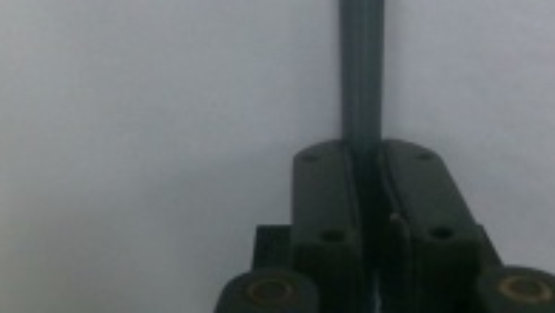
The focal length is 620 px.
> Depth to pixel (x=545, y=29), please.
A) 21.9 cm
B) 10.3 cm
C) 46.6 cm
B)
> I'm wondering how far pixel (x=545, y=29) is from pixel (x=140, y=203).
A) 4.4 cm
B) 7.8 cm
B)
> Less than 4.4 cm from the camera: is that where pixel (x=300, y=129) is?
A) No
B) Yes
A)
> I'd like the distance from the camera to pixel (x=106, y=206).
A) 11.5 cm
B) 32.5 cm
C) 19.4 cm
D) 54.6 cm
A)
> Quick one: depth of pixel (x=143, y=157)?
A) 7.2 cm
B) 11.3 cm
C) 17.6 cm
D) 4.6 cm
B)
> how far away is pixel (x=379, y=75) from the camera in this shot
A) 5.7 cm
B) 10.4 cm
B)
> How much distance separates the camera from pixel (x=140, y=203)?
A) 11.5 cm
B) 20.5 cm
A)
